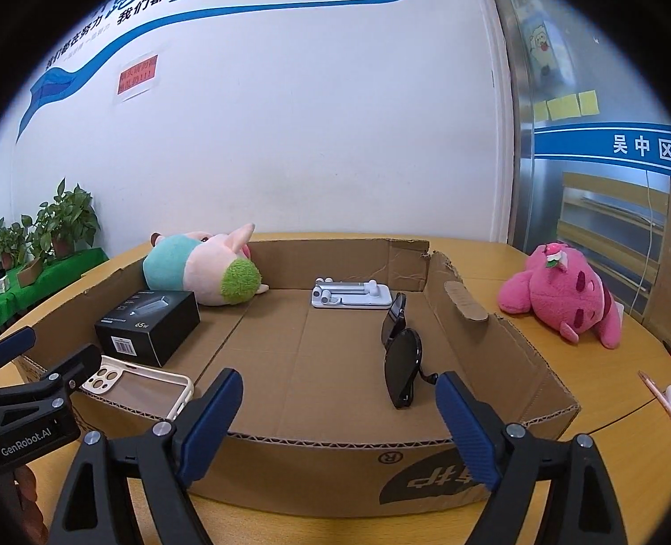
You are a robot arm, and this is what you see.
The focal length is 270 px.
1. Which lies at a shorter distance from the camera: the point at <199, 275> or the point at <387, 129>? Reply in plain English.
Pretty sure it's the point at <199, 275>.
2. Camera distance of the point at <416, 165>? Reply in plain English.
The depth is 810 millimeters.
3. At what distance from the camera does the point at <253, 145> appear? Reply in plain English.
I'd estimate 807 millimeters.
